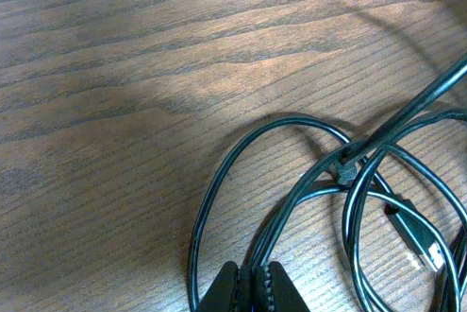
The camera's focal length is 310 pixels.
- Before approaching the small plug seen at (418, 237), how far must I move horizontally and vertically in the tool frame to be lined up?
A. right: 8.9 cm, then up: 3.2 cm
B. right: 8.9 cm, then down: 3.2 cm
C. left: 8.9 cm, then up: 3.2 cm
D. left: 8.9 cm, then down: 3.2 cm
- B.
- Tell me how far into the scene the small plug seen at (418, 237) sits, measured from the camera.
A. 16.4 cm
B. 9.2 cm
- A.
